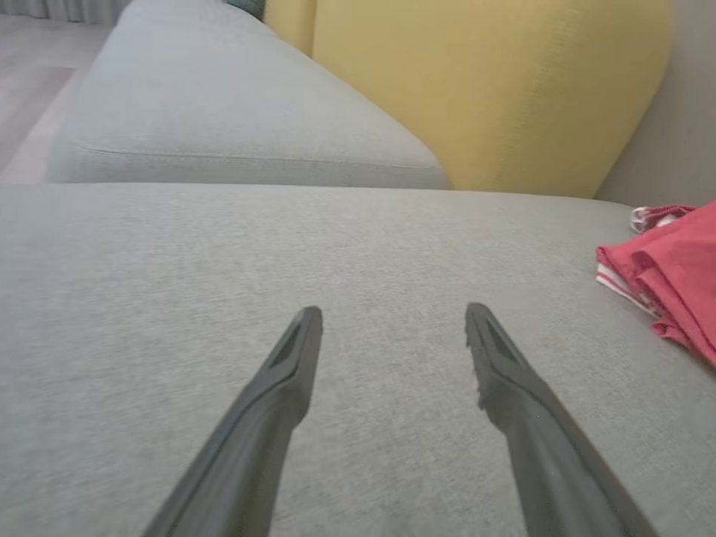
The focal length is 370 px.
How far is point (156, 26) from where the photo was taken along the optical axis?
1013 millimetres

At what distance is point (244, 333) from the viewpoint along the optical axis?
0.590ft

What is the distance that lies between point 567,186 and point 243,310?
66.8 cm

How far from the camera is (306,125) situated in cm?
55.2

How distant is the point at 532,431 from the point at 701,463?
0.189 m

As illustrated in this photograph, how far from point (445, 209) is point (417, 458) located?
257 mm

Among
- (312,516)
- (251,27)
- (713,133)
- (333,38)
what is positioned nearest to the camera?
(312,516)

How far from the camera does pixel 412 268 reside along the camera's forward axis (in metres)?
0.248

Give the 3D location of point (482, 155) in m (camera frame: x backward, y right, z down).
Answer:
(-0.618, 0.215, -0.195)

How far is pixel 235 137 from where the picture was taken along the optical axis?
490 mm

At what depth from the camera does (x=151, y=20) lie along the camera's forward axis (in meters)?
1.082

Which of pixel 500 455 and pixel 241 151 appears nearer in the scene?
pixel 500 455

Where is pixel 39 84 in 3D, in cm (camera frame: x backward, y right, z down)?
(-154.7, -128.8, -74.6)

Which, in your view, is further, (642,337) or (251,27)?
(251,27)

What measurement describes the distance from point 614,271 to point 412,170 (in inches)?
14.78

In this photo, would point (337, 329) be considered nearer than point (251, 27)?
Yes

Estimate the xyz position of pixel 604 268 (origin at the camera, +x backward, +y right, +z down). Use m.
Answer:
(-0.283, 0.204, 0.000)

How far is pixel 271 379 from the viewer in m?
0.080

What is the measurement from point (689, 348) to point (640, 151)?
0.594 meters

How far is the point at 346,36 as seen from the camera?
110.7 cm

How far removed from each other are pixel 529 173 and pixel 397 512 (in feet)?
2.005

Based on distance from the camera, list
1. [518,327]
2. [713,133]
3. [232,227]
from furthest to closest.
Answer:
1. [713,133]
2. [232,227]
3. [518,327]

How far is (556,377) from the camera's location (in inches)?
7.43
